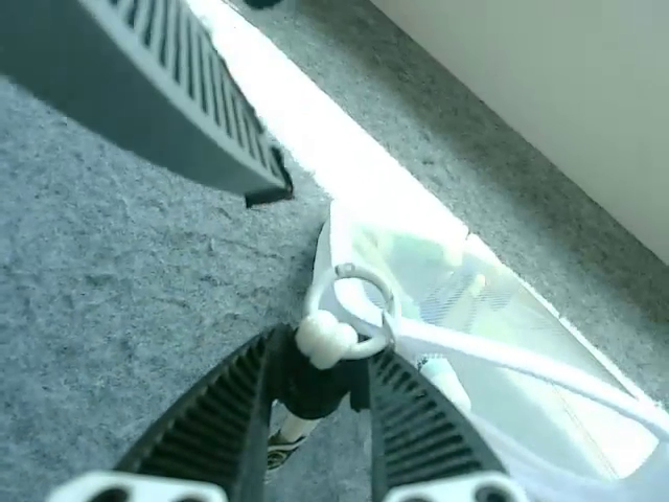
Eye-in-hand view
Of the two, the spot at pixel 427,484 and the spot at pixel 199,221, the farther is the spot at pixel 199,221.
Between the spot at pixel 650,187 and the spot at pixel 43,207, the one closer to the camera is the spot at pixel 43,207.
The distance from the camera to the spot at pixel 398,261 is 32.0 centimetres.
